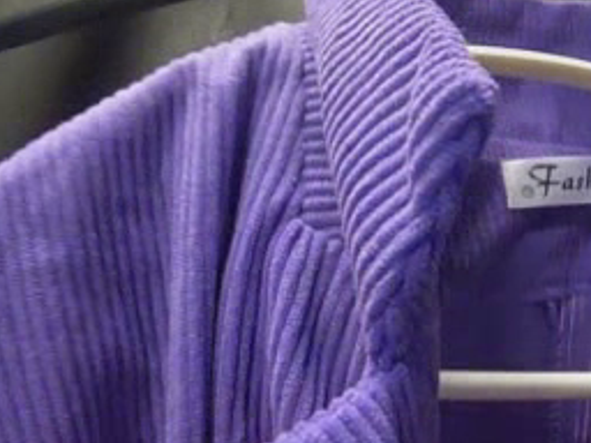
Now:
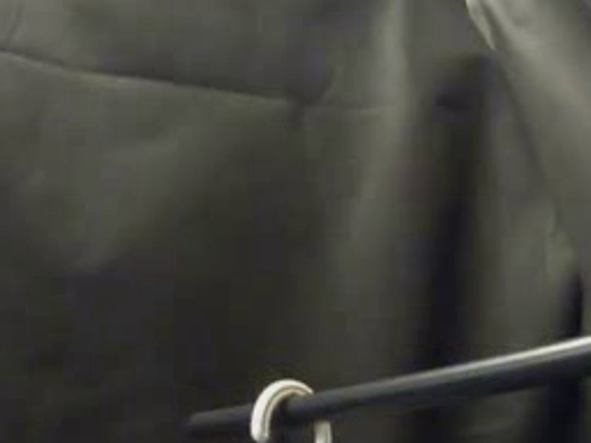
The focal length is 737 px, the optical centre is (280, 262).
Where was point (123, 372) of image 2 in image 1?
out of view
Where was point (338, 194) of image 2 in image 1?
out of view
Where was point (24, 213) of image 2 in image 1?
out of view
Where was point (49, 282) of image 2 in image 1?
out of view
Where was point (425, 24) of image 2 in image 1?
out of view
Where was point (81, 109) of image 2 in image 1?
out of view
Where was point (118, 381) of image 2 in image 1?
out of view
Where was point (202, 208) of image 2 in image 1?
out of view
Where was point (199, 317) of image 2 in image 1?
out of view
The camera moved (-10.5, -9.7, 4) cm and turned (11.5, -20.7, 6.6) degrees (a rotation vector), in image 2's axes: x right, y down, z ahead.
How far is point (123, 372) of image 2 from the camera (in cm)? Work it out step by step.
In image 1: out of view, so can't triangulate
Estimated depth: about 48.8 cm
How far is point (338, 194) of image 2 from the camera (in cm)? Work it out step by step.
In image 1: out of view, so can't triangulate
Estimated depth: about 68.2 cm
